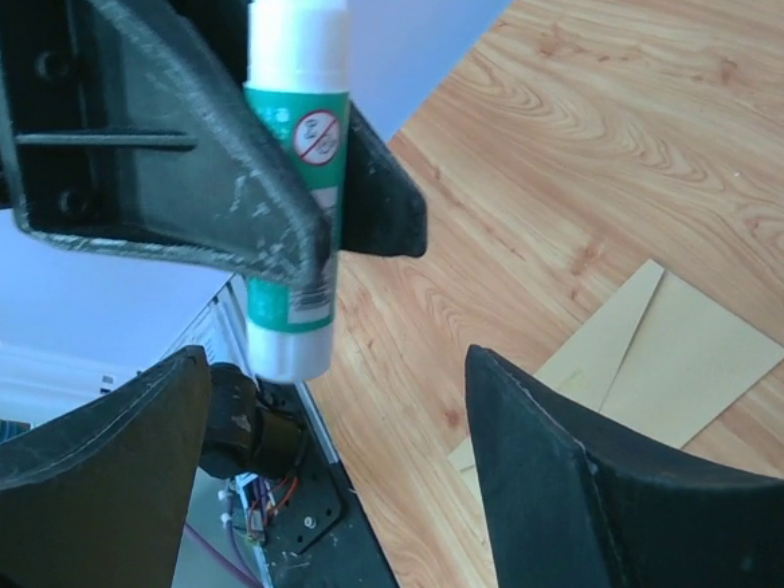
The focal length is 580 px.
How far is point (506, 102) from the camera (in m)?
0.602
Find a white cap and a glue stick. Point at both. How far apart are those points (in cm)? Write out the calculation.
White cap: pixel (297, 14), depth ≈ 9.5 cm
Glue stick: pixel (297, 90), depth ≈ 9.9 cm
Difference across the image ≈ 1.1 cm
Depth difference = 9.9 − 9.5 = 0.4 cm
Distance = √(difference across the image² + depth difference²) = √(1.1² + 0.4²) = 1.2 cm
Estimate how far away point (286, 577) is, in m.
0.529
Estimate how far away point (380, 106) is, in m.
0.727
